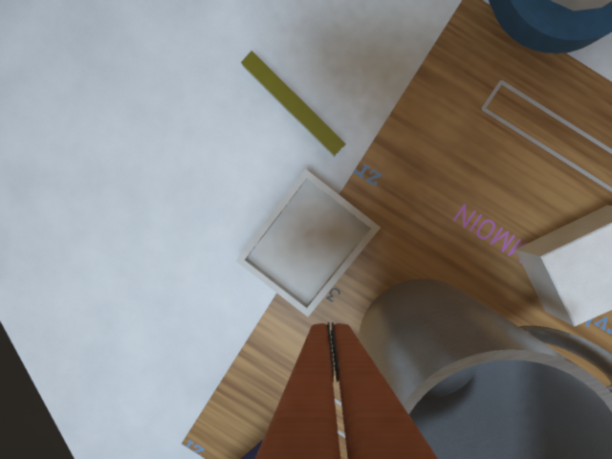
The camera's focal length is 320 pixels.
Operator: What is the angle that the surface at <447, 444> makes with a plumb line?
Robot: 1 degree
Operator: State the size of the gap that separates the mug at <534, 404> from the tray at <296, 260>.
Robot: 1.2 inches
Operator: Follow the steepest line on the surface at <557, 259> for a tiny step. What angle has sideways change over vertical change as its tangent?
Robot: 90 degrees
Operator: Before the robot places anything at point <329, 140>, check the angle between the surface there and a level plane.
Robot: 1 degree
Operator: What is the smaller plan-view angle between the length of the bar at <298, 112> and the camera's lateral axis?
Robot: 44 degrees
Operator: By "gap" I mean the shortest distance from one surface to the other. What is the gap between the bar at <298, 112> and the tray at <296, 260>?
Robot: 0.7 inches
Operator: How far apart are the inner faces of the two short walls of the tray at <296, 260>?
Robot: 2.8 inches
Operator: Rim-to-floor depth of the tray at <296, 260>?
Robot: 0.3 inches
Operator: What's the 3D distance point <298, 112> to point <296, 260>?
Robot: 4.0 inches
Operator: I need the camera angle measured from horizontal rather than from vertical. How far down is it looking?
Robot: 83 degrees
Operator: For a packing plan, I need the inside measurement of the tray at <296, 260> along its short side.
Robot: 2.1 inches
